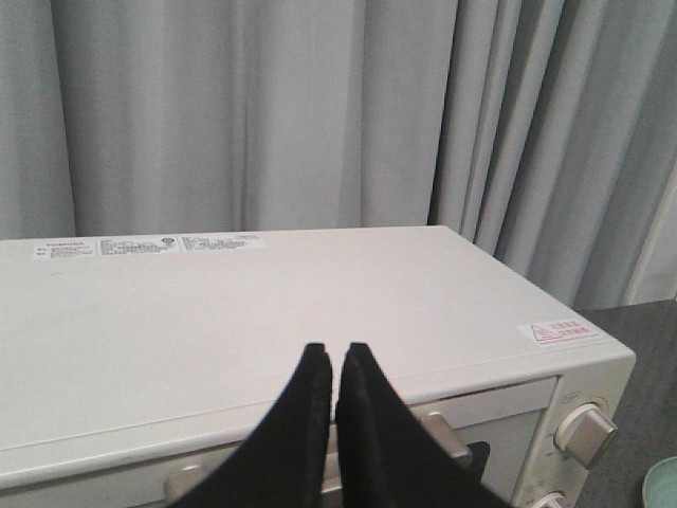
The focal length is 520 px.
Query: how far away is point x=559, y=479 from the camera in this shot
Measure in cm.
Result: Around 33.3 cm.
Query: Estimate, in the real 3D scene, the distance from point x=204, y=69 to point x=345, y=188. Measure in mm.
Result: It comes to 175 mm.
